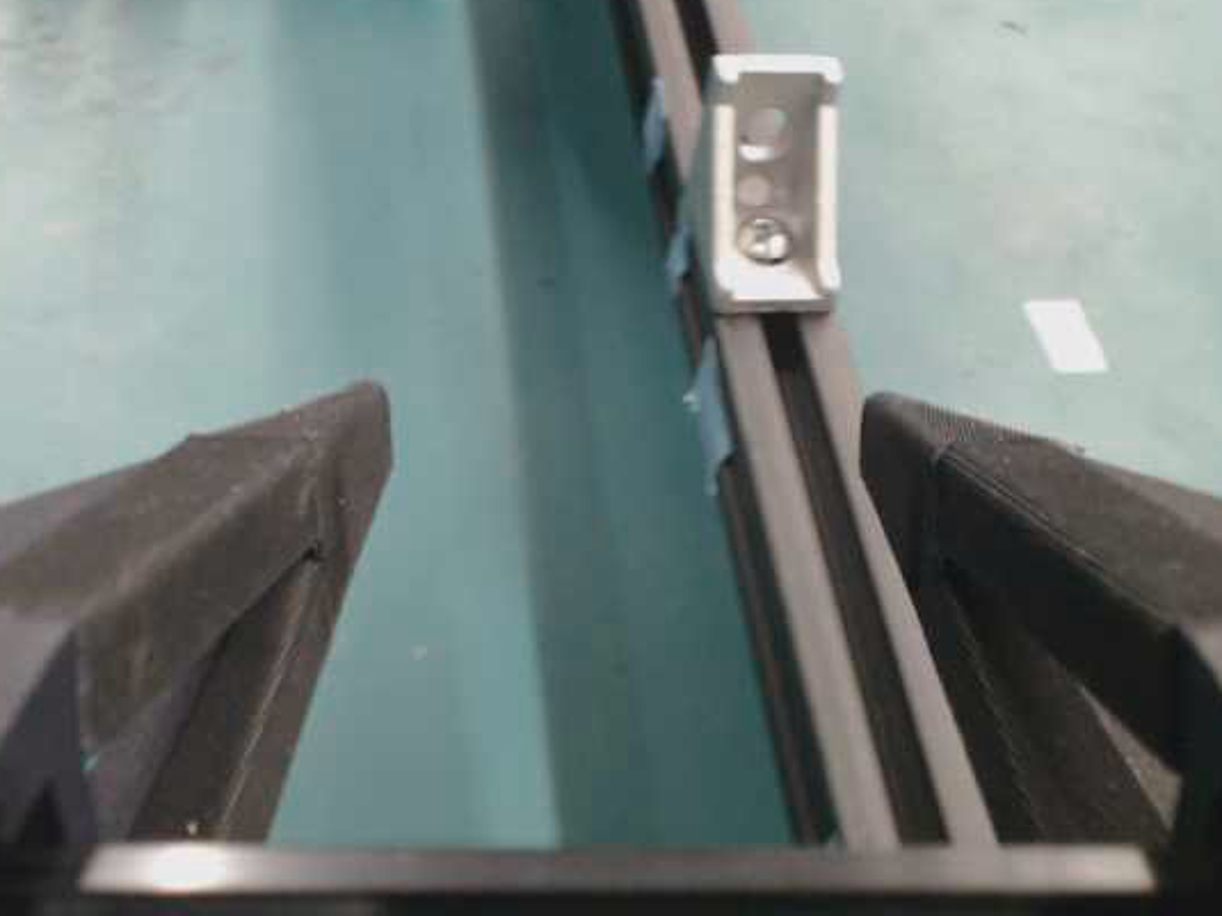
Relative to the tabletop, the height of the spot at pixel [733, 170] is 4 centimeters.
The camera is 19 centimeters above the tabletop.
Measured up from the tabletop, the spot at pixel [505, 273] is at 0 centimeters.
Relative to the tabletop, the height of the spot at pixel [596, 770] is 0 centimeters.
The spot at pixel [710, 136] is 5 centimeters above the tabletop.
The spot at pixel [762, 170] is 4 centimeters above the tabletop.
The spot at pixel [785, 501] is 4 centimeters above the tabletop.
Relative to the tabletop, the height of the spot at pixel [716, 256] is 4 centimeters.
